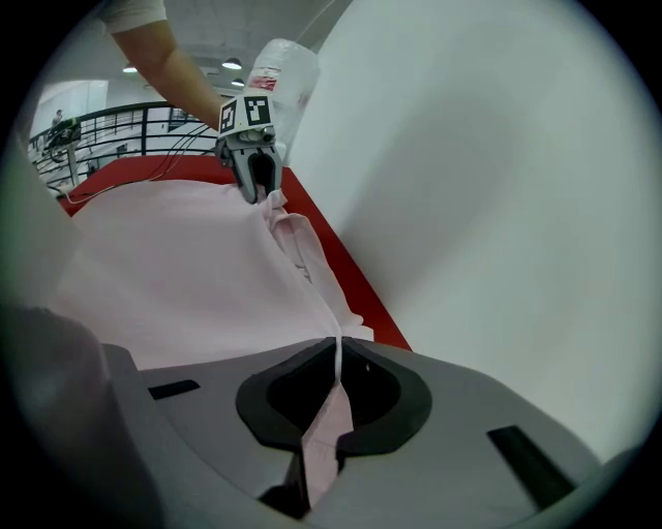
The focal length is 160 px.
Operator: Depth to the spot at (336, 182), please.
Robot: 37.0 centimetres.
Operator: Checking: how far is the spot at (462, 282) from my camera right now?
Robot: 16.5 centimetres.
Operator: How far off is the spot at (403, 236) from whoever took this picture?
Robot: 23.5 centimetres.
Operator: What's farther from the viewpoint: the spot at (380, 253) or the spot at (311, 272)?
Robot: The spot at (380, 253).
